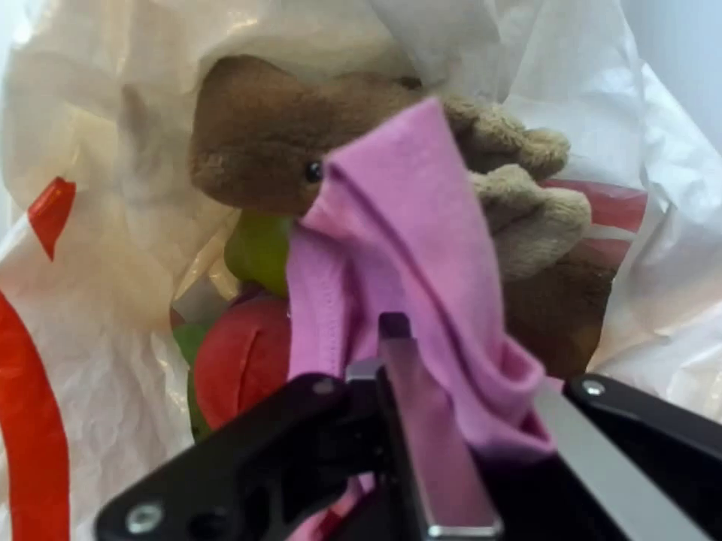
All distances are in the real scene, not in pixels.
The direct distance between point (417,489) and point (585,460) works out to 3.0 centimeters.
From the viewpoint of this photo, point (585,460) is 9.2 centimeters away.
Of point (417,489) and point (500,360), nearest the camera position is point (417,489).
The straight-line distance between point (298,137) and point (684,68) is 15.4 centimeters.
